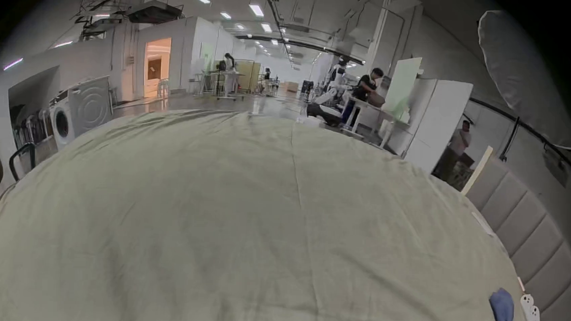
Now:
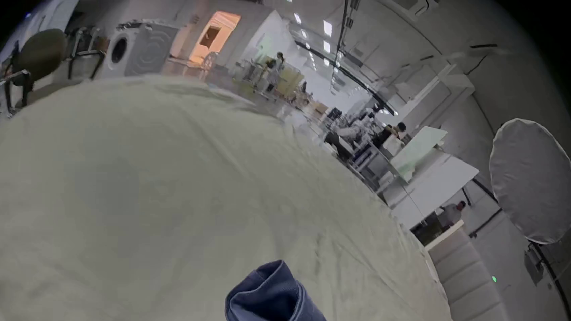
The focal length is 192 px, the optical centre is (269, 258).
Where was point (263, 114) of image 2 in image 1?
[199, 115]
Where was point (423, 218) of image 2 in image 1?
[440, 158]
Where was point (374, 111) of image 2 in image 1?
[342, 66]
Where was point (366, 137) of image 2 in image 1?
[346, 95]
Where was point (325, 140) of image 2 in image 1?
[308, 114]
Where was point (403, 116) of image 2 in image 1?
[371, 61]
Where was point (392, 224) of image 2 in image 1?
[422, 184]
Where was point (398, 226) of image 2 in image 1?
[428, 181]
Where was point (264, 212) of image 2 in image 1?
out of view
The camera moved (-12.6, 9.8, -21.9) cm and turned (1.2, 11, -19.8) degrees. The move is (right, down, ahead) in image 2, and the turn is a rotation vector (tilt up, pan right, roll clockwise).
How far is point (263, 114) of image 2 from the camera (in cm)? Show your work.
Match in image 1: (199, 115)
Lens distortion: too large to triangulate
Estimated depth ≈ 69.2 cm
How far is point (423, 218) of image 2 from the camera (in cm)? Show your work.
Match in image 1: (440, 158)
Lens distortion: too large to triangulate
Estimated depth ≈ 223.9 cm
